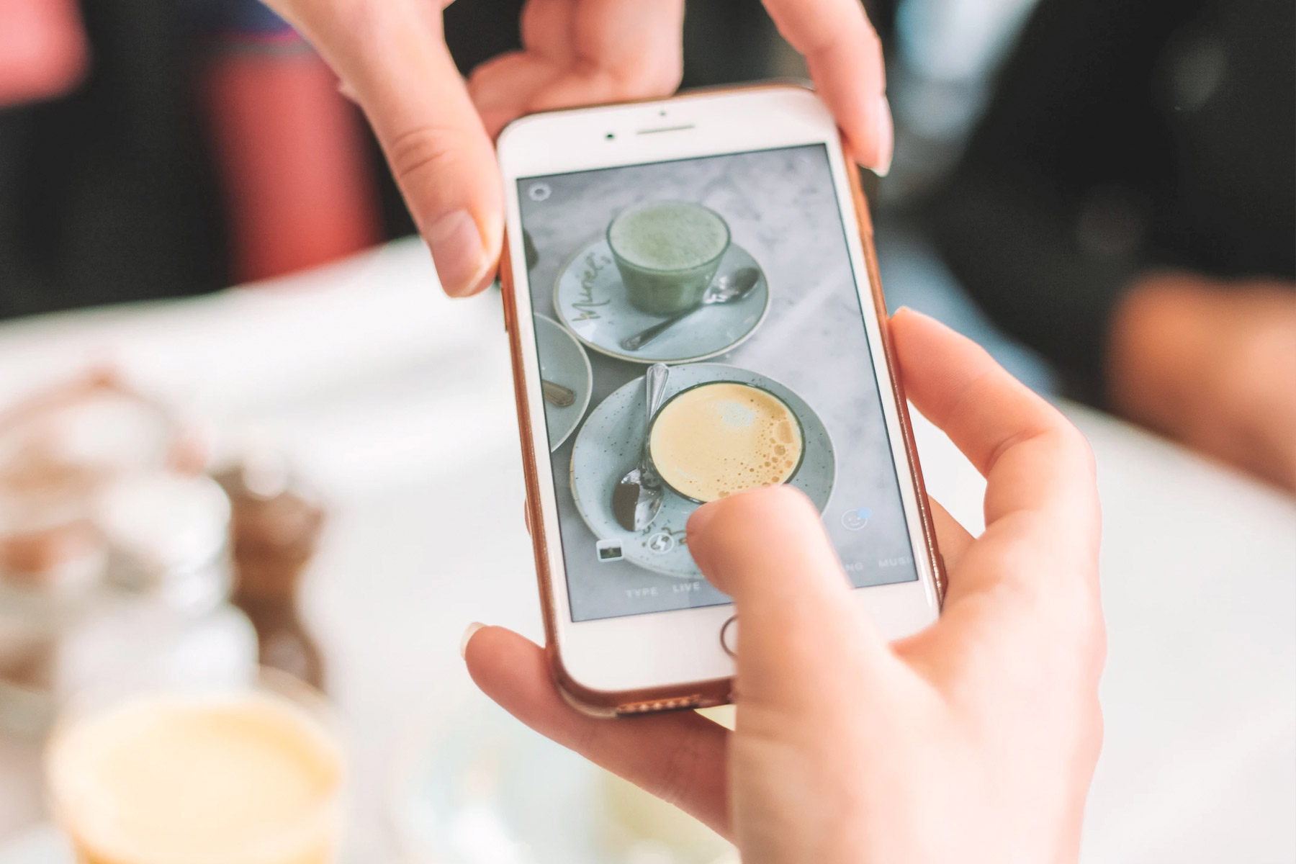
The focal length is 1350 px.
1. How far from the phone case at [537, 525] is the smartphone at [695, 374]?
~4.3 centimeters.
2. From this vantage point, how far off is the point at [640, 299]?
~27.0 centimeters.
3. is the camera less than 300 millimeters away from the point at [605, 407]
Yes.
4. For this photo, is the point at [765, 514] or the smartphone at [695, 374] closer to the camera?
The point at [765, 514].
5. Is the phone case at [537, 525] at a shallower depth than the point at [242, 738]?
Yes.
